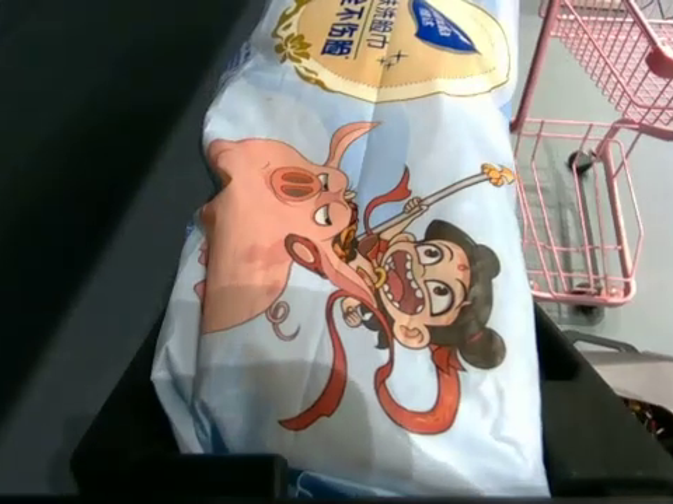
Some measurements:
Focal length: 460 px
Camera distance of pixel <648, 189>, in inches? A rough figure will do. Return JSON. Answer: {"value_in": 60}
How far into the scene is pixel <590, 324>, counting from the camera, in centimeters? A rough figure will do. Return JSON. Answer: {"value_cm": 118}
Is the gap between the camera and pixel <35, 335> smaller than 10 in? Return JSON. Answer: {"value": true}
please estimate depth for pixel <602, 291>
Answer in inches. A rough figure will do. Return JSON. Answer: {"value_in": 49}
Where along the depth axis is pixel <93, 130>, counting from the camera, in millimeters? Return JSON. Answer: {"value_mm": 254}
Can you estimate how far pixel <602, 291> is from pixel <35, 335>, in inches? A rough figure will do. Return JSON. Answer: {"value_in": 52}
